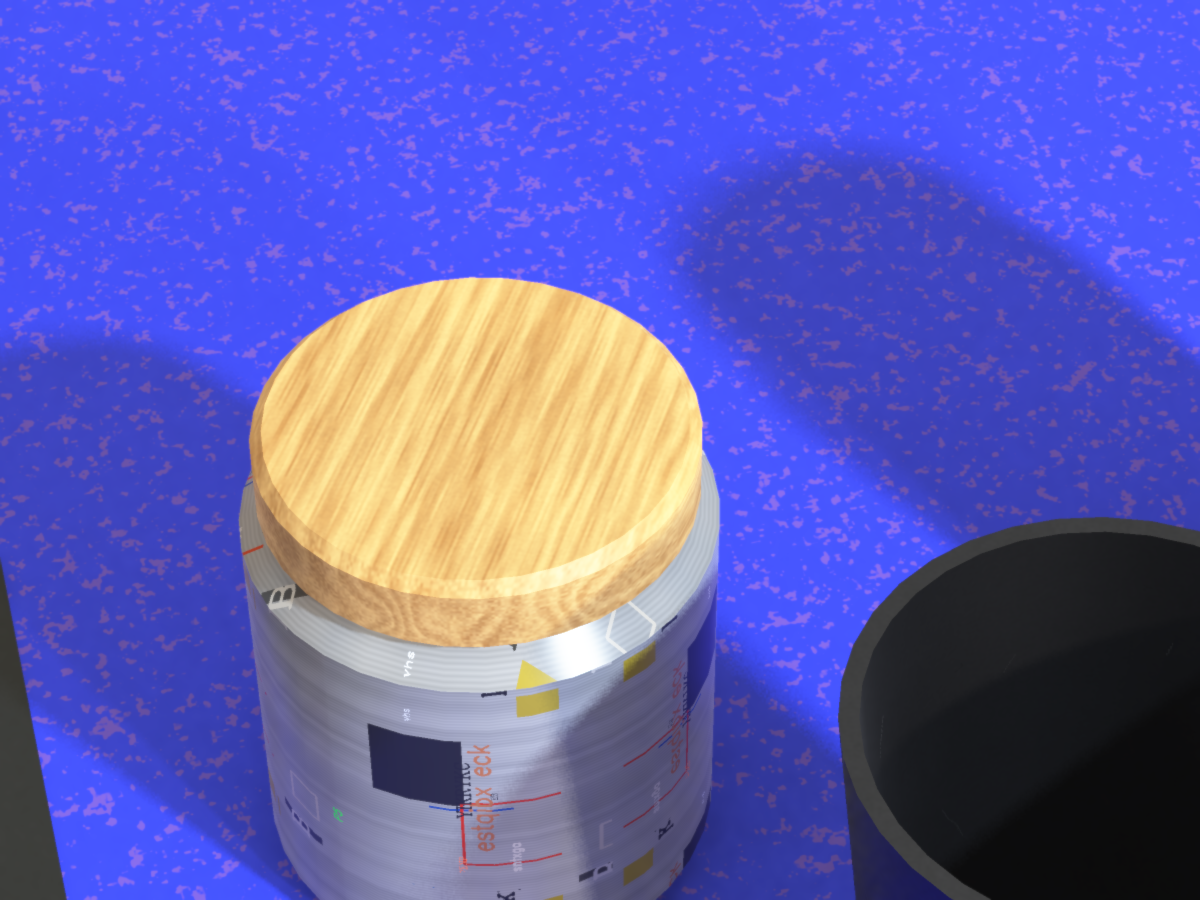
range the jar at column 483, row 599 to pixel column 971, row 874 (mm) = 93
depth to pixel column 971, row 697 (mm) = 493
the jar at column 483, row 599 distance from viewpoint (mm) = 489
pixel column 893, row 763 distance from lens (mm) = 483
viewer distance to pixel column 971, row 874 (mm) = 518
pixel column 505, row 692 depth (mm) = 500
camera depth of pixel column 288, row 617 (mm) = 510
